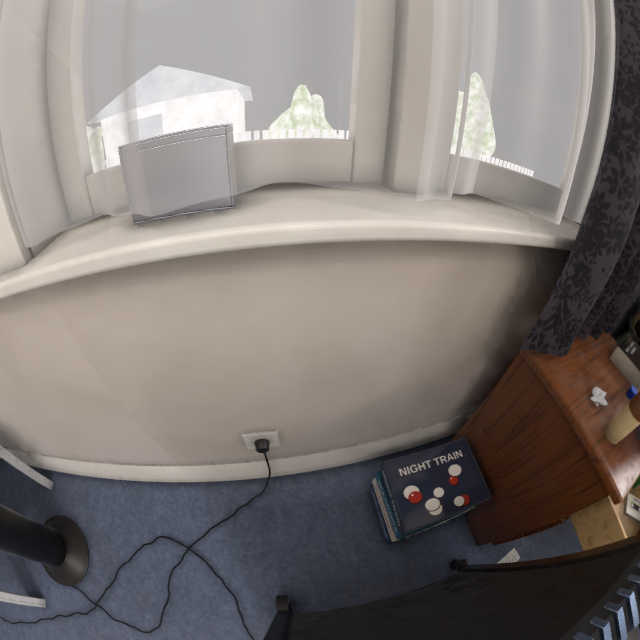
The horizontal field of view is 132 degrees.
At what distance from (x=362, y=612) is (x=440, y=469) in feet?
1.367

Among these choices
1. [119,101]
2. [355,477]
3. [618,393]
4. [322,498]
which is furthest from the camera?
[119,101]

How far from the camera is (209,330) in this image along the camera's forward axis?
377 millimetres

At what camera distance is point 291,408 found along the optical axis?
1.809 feet

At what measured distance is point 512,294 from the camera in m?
0.471

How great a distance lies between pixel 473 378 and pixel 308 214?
0.636 metres

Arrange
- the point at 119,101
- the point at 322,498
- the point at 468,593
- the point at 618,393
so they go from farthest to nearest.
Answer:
the point at 119,101 → the point at 322,498 → the point at 618,393 → the point at 468,593

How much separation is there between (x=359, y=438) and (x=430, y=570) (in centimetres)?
49.1

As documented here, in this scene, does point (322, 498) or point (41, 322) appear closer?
point (41, 322)

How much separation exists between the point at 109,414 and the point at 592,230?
3.198 feet

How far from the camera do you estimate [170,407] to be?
18.81 inches

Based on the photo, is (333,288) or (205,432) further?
(205,432)

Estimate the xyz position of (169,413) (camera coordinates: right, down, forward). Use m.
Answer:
(-0.309, 0.192, 0.490)

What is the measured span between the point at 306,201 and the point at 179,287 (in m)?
0.192

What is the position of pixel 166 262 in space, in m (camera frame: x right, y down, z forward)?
(-0.186, -0.070, 0.296)

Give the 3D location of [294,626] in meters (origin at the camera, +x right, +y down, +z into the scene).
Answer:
(-0.053, 0.637, 0.318)

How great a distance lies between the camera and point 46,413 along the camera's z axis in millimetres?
423

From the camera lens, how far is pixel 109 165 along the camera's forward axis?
3701 mm

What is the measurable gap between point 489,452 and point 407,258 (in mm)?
579

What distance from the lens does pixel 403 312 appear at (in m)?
0.434

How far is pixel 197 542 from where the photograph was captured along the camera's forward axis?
1.889 ft

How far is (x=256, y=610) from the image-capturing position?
43.7cm
